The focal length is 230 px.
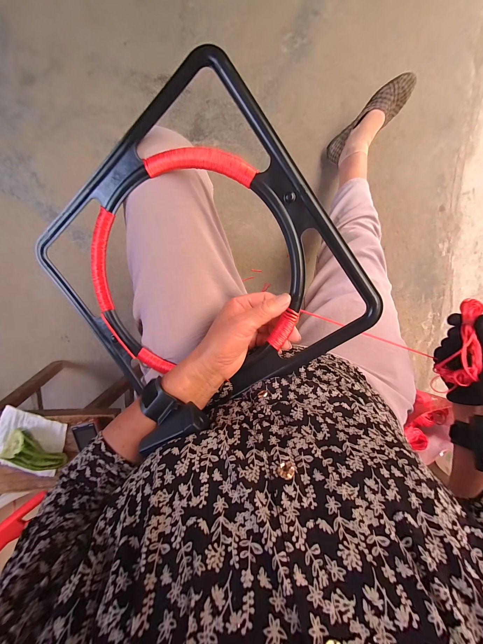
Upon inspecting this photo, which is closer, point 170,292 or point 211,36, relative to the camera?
point 170,292

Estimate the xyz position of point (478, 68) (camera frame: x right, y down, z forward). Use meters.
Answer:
(0.830, -0.889, 0.806)

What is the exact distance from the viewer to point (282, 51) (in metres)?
0.744

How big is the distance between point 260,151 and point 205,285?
72.2cm

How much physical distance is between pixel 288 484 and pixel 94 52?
3.923ft

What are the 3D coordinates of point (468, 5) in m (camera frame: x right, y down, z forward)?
(0.770, -1.075, 0.780)

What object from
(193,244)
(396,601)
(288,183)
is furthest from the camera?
(193,244)

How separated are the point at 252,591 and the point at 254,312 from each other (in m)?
0.196

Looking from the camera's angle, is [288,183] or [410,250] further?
[410,250]

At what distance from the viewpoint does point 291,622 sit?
0.378ft

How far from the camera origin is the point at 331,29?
0.759 metres

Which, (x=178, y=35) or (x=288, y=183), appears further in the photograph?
(x=178, y=35)

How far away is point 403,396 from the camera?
1.190ft

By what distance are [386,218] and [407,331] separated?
0.419m

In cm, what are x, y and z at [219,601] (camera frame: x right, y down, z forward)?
(-1.2, 14.8, 12.2)

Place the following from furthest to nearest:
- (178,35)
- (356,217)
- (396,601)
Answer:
(178,35) → (356,217) → (396,601)

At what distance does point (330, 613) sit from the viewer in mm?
116

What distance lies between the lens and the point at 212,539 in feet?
0.476

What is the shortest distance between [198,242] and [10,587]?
342 mm

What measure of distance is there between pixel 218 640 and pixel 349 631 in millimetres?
64

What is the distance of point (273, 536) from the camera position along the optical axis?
0.140m

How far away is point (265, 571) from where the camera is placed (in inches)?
5.20

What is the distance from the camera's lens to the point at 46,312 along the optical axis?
80.4 centimetres
